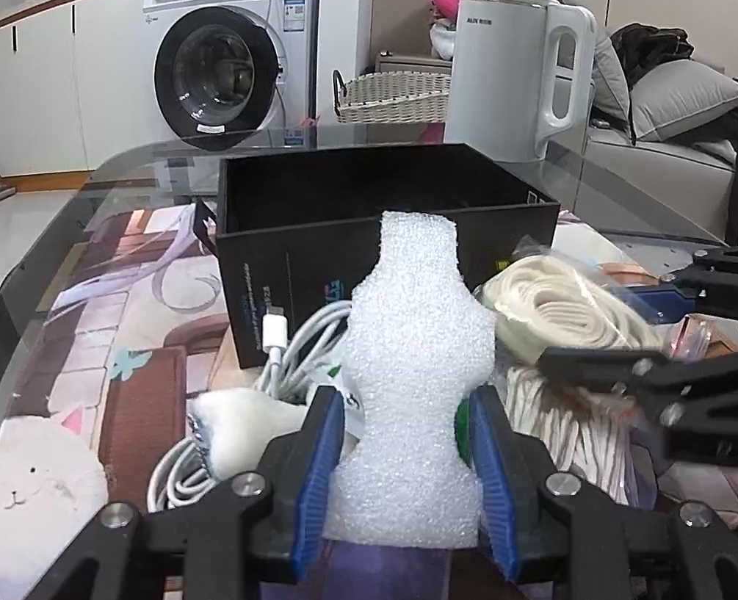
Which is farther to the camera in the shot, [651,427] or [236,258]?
[236,258]

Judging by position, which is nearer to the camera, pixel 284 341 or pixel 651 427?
pixel 651 427

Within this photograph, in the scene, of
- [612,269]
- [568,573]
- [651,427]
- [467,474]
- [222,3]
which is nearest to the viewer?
[568,573]

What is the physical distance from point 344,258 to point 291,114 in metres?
1.332

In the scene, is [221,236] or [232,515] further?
[221,236]

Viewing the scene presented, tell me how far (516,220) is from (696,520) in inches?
7.18

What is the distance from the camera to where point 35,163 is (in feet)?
5.278

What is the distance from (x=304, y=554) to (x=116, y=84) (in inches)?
72.90

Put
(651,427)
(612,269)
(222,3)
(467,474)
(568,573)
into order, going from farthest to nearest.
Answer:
(222,3), (612,269), (651,427), (467,474), (568,573)

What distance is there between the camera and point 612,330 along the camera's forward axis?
17.1cm

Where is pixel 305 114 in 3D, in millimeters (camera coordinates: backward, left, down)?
(-1390, 217, -608)

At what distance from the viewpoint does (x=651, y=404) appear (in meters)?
0.125

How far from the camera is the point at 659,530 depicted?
6.2cm

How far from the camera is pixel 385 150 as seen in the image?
29.8cm

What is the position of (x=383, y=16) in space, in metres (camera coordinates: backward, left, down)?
(-1.614, -0.039, -1.178)

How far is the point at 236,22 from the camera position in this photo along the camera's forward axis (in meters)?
1.128

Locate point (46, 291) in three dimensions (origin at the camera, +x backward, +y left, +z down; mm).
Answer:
(-274, 242, -3)

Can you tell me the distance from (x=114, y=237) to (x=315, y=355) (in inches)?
10.51

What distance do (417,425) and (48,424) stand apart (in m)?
0.192

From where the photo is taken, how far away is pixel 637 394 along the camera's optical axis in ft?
0.438

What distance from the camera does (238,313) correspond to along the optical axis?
0.662ft

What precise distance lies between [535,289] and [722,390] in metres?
0.097

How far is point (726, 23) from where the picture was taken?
4.410ft
